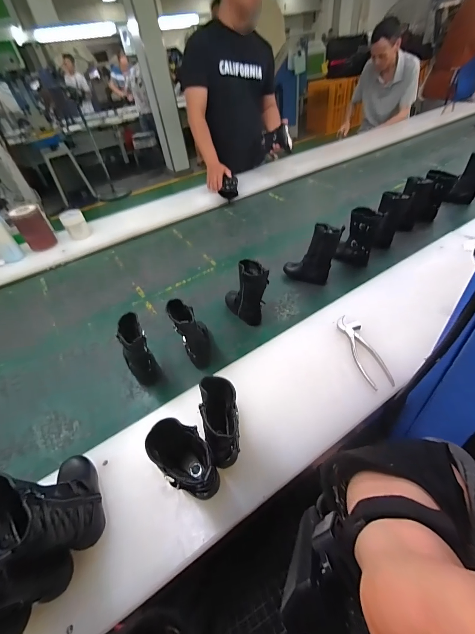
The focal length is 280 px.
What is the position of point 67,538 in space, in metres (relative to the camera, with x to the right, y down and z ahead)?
(-0.211, 0.274, 0.347)

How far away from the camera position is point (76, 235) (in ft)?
3.906

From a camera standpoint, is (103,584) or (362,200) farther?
(362,200)

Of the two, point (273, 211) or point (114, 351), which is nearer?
point (114, 351)

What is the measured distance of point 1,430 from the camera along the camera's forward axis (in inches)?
24.81

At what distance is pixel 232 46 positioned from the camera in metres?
1.283

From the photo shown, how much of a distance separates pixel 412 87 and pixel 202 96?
1.766m

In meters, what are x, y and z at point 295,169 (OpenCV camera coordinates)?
(0.334, -0.855, 1.624)

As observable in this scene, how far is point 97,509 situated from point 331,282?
30.37 inches

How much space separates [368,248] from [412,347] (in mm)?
437

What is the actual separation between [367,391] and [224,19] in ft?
5.542

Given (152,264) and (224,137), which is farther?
(224,137)

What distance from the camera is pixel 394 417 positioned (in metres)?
0.503

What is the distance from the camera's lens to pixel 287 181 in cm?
151.6

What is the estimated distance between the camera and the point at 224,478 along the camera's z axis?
0.444 meters

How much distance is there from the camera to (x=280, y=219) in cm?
122.1

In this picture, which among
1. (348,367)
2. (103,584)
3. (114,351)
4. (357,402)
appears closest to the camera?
(103,584)

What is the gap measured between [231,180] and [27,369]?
1182 millimetres

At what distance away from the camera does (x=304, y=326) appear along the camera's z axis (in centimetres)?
69.9

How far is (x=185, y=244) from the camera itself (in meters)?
1.162

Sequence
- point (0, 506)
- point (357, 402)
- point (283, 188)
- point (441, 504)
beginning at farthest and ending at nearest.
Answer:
1. point (283, 188)
2. point (357, 402)
3. point (0, 506)
4. point (441, 504)

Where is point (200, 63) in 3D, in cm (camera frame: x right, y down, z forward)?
(-17.2, -119.1, 131.6)

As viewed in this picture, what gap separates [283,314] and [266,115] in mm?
1352
